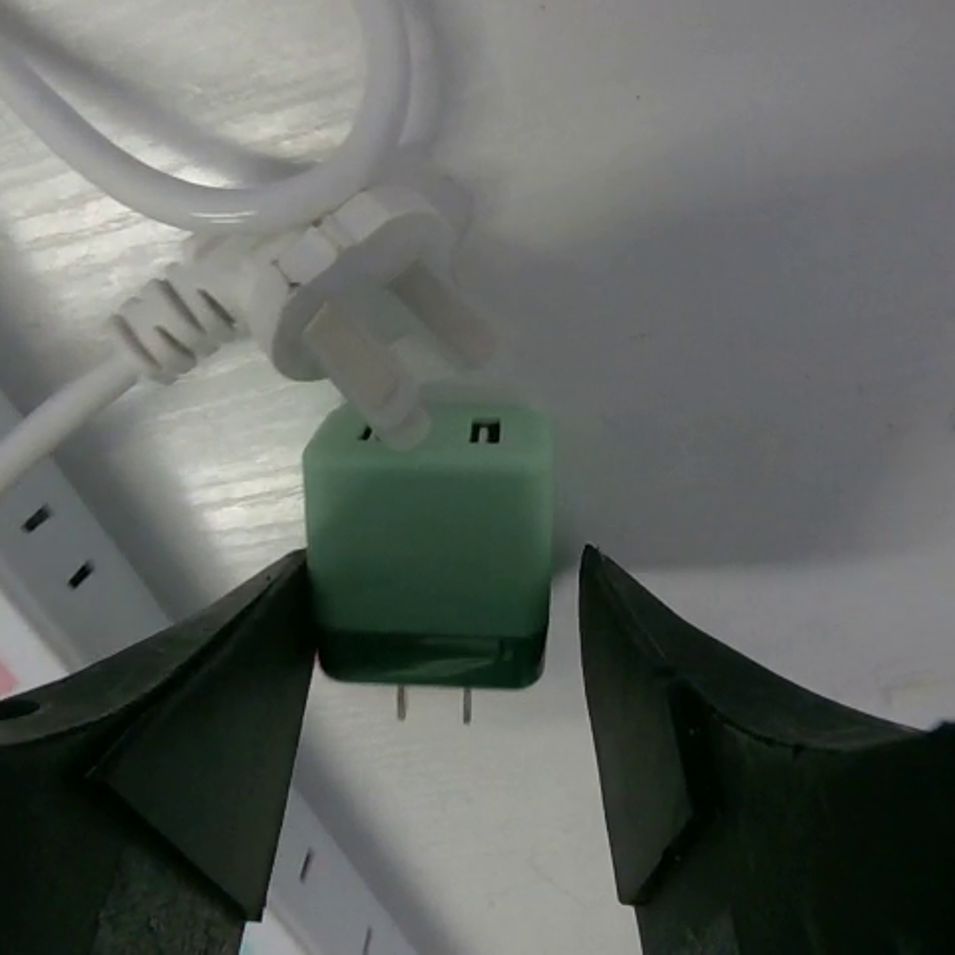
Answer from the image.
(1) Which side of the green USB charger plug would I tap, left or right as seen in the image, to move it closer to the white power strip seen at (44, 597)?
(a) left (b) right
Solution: b
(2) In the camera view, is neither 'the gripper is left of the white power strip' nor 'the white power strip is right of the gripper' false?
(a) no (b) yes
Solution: a
